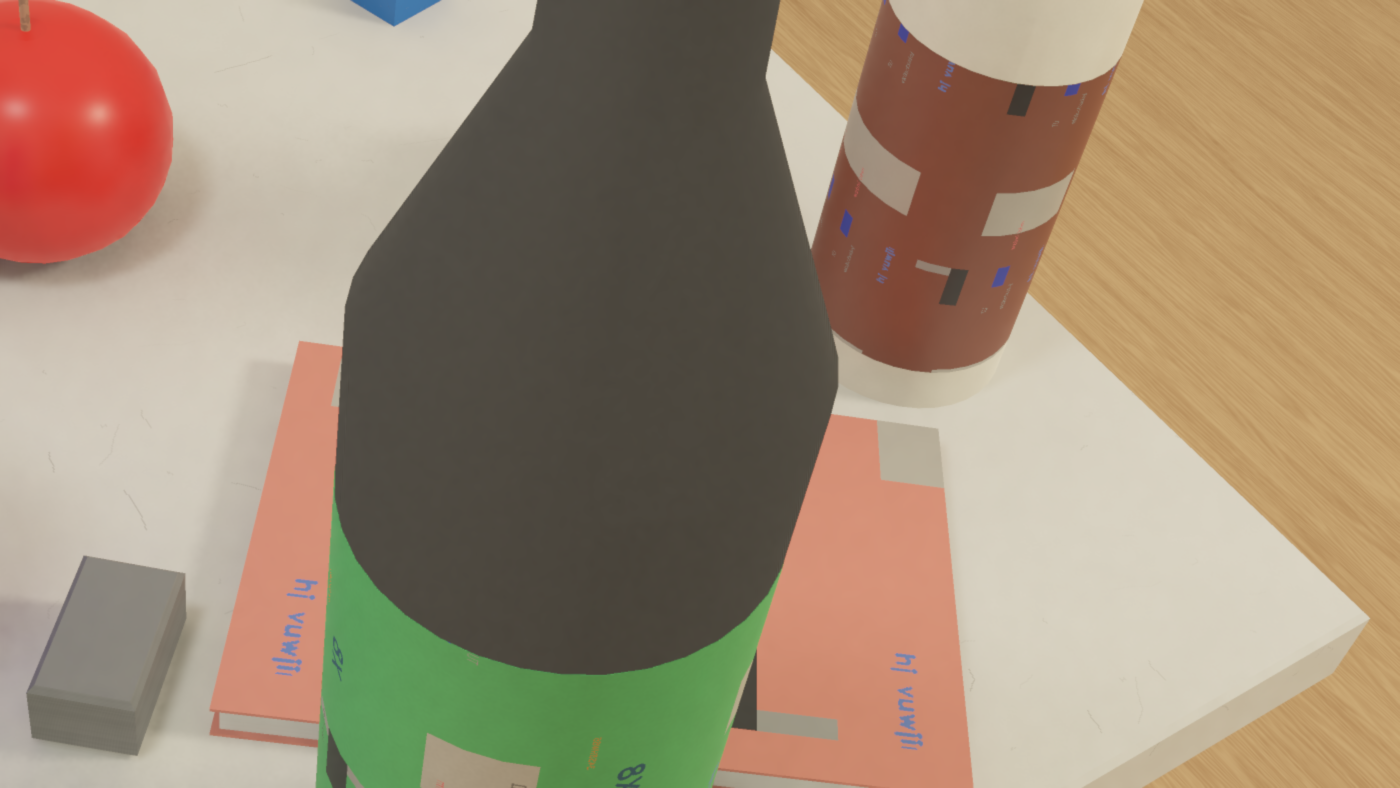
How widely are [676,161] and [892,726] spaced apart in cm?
25.3

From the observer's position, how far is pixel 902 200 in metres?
0.516

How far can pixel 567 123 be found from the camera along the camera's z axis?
24.6 centimetres

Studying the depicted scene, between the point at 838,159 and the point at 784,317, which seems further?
the point at 838,159

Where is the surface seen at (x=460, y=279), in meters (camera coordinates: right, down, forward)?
(-0.033, -0.016, 0.260)

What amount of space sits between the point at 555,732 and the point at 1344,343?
1648 millimetres

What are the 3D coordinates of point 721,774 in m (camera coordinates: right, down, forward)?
(0.005, 0.091, 0.455)

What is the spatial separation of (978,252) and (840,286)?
0.045 m

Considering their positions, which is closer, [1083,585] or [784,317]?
[784,317]

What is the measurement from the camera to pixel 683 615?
287 mm

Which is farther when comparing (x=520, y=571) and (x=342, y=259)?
(x=342, y=259)

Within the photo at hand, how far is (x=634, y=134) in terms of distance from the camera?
245 mm

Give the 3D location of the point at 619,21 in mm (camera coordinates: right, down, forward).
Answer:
(-10, -46, 235)

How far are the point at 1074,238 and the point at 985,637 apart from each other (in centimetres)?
139.9

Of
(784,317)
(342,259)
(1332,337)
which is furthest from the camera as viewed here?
(1332,337)

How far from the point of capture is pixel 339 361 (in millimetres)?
522

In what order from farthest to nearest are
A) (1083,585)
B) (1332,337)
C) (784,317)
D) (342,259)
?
(1332,337) > (342,259) > (1083,585) > (784,317)

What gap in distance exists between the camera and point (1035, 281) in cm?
180.1

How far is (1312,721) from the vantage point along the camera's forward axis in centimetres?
148.0

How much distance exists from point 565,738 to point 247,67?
380 millimetres

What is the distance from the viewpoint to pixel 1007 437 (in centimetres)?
56.2

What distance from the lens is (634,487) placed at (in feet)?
0.865

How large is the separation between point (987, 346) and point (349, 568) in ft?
0.957
